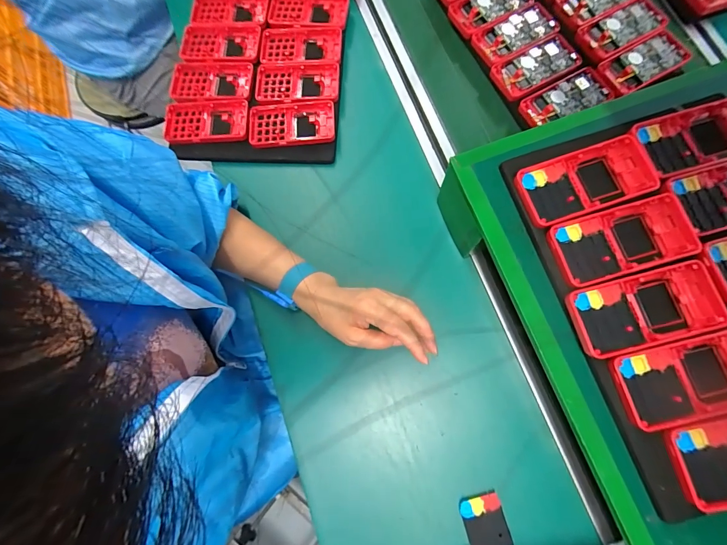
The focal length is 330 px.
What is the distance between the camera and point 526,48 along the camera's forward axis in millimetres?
504

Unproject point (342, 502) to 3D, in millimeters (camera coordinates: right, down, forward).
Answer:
(-25, 275, 396)

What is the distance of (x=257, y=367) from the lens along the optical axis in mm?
476

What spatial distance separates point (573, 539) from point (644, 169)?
40.3 cm

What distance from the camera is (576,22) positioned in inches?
20.30

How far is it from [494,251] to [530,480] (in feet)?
0.898

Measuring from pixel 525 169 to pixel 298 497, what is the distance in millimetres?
1040

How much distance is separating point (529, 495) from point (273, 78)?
2.169 feet

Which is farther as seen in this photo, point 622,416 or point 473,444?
point 473,444

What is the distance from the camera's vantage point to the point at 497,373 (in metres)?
0.406

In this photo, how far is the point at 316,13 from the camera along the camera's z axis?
1.806 feet

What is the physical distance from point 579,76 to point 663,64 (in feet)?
0.418

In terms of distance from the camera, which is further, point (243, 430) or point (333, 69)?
point (333, 69)

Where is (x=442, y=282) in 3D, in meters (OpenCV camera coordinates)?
(0.136, 0.018, 0.572)

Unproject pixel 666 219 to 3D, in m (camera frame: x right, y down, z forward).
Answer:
(0.290, -0.051, 0.318)

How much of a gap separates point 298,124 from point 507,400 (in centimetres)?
47.1

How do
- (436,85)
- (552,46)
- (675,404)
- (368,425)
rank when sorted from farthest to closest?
(436,85) → (552,46) → (368,425) → (675,404)

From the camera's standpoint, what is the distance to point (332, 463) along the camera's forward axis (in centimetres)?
40.3

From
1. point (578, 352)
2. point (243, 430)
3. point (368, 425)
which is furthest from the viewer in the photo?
point (368, 425)

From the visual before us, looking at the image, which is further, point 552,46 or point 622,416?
point 552,46

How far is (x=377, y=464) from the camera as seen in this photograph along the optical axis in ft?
1.311

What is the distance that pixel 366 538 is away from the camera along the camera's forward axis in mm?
384

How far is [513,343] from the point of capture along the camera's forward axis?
417 millimetres
